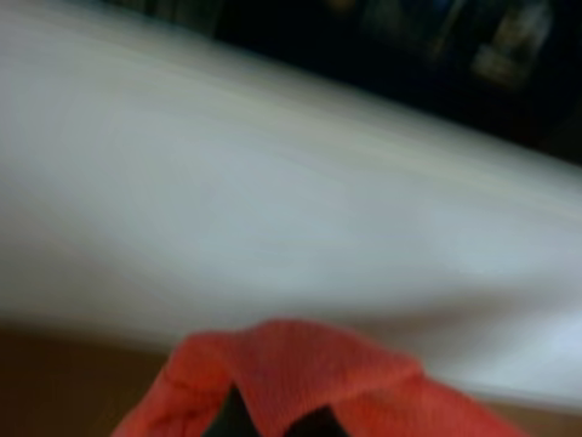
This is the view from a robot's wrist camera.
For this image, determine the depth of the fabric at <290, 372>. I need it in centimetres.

About 7.5cm.

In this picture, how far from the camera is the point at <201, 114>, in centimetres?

About 32.1cm.

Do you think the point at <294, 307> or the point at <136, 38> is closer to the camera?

The point at <136, 38>.

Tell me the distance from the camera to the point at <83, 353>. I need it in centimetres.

About 48.5cm.

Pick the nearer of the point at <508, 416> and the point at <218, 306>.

The point at <218, 306>.

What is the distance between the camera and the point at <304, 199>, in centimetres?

About 38.5cm.

